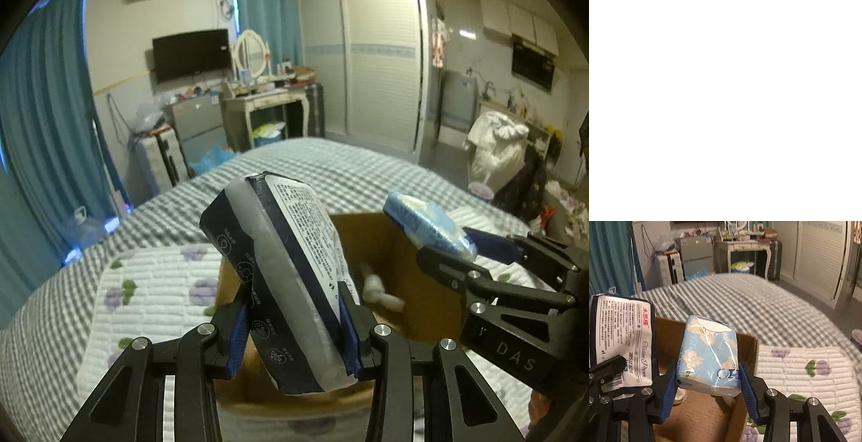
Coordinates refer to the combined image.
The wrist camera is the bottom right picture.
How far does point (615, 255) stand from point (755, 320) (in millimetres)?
2058

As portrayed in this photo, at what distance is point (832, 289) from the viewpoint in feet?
5.303

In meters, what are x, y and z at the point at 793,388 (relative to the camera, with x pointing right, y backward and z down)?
(0.140, -0.258, 0.116)

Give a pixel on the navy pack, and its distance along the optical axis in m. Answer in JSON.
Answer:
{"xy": [621, 342], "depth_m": 0.118}

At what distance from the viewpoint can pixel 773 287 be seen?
542mm

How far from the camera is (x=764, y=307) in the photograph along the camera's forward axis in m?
0.434

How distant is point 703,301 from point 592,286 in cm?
203.2

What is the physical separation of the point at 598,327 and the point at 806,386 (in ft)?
1.144

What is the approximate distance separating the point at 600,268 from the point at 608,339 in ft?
7.099

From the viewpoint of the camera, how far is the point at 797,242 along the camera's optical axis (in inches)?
71.37

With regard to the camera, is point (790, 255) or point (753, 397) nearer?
point (753, 397)

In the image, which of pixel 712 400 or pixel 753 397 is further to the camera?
pixel 712 400

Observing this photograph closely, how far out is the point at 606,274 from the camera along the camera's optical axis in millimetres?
1414

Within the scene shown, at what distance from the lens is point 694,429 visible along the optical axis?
0.202 metres

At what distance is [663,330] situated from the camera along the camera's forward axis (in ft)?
0.857

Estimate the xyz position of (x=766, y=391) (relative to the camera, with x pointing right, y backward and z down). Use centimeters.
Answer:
(2.4, -7.7, 3.5)

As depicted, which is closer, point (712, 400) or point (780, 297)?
point (712, 400)

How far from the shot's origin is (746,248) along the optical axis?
1.768m
